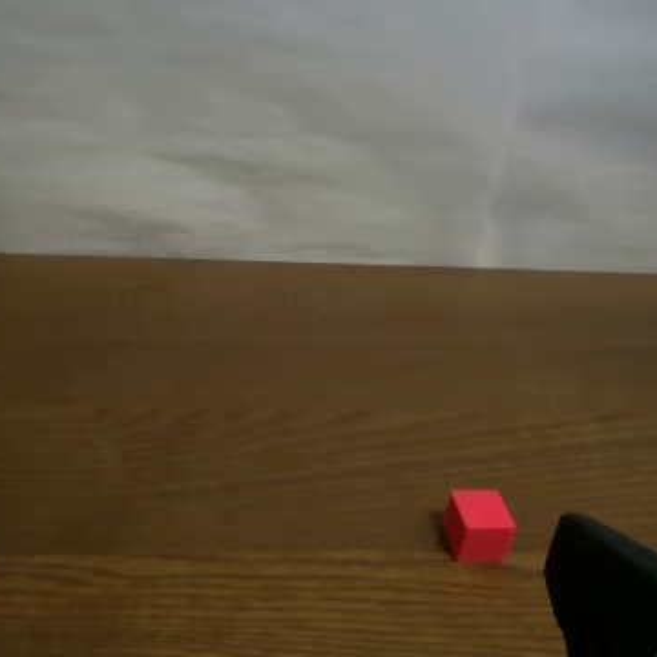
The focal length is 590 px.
- width (the small red cube @ (477, 522)): 35 mm
- depth reading for the small red cube @ (477, 522): 300 mm
